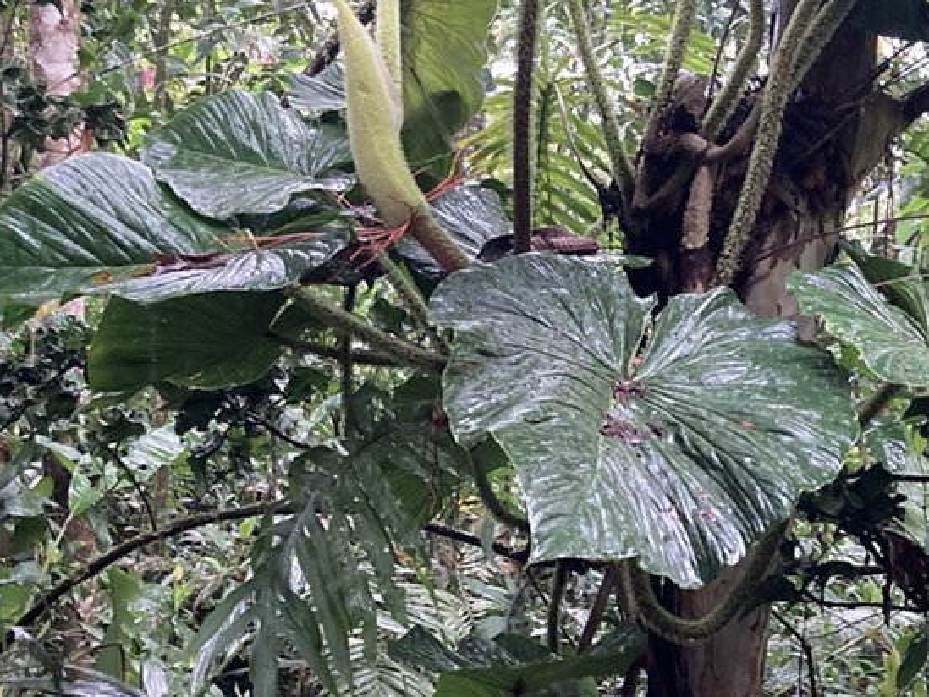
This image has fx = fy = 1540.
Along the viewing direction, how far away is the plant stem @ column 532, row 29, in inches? It's 78.2 in away.
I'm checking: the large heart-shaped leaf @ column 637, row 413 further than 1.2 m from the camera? Yes
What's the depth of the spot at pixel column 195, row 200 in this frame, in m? About 2.061 m.
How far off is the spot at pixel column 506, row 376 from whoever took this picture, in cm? 171.7 cm.
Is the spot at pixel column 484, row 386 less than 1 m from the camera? No
